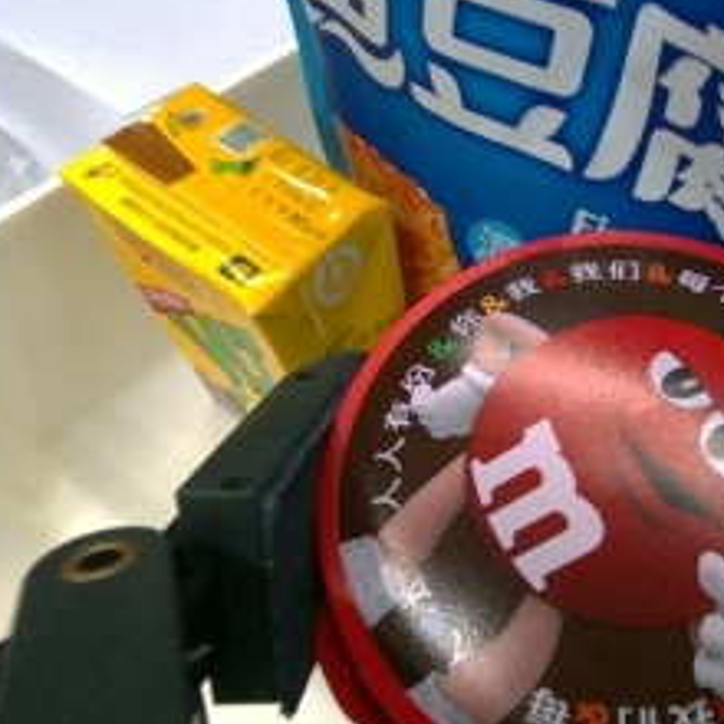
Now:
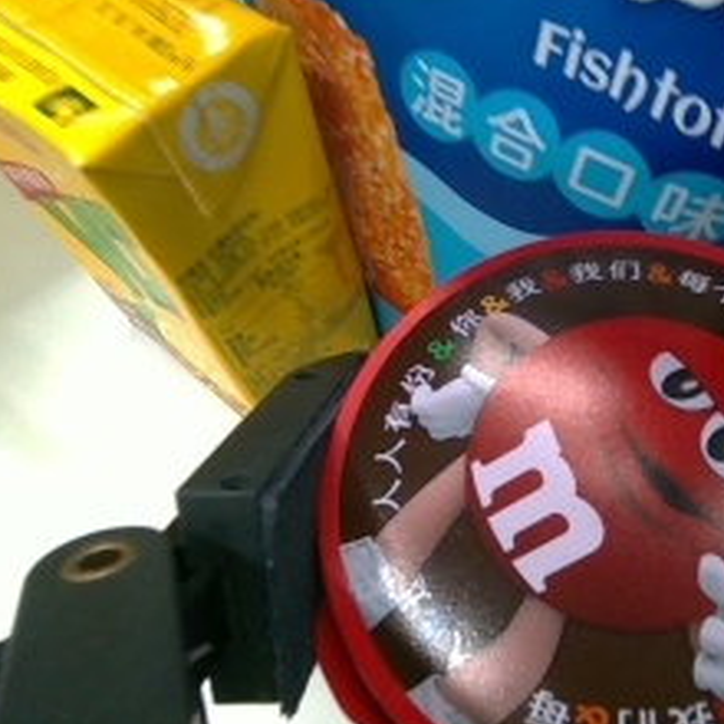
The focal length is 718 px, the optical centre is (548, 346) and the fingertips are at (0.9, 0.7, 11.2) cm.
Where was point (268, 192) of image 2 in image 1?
[361, 313]
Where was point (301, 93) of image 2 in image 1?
[391, 244]
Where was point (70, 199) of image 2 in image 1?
[204, 317]
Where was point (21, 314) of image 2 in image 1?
[128, 395]
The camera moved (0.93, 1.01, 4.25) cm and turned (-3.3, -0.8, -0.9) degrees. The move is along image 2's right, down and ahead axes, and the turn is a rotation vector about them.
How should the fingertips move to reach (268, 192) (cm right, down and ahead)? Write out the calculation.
Same point in image 1: (361, 313)
Lens distortion: small
Without the rotation = (361, 313) rotated by (3.3, 0.8, 0.9) degrees = (372, 269)
Parallax in x = 372 - 268 = 104 px
Pixels from centre = 372 - 548 = -176 px
Depth = (focal length * move right - pixels from centre * move ahead) / parallax = (718 * 0.93 - (-176) * 4.25) / 104 = (667.74 - (-748)) / 104 = 1415.74 / 104 = 13.6 cm
Right of the camera = (x - centre x) * depth / focal length = (268 - 548) * 13.6 / 718 = -5.3 cm
Down from the camera = (y - centre y) * depth / focal length = (192 - 346) * 13.6 / 718 = -2.9 cm
Offset = (right, down, depth) - fingertips = (-5.3, -2.9, 13.6) - (0.9, 0.7, 11.2) = (-6.2, -3.6, 2.4) cm
Between the fingers? no
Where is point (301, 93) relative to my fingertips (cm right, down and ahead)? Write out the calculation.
Same point in image 1: (391, 244)
Lens distortion: small
Without the rotation = (391, 244) rotated by (3.3, 0.8, 0.9) degrees = (402, 199)
Parallax in y = 199 - 93 = 106 px
Pixels from centre = 199 - 346 = -147 px
Depth = (focal length * move down - pixels from centre * move ahead) / parallax = (718 * 1.01 - (-147) * 4.25) / 106 = (725.18 - (-624.75)) / 106 = 1349.93 / 106 = 12.7 cm
Right of the camera = (x - centre x) * depth / focal length = (301 - 548) * 12.7 / 718 = -4.4 cm
Down from the camera = (y - centre y) * depth / focal length = (93 - 346) * 12.7 / 718 = -4.5 cm
Offset = (right, down, depth) - fingertips = (-4.4, -4.5, 12.7) - (0.9, 0.7, 11.2) = (-5.3, -5.2, 1.5) cm
Between the fingers? no
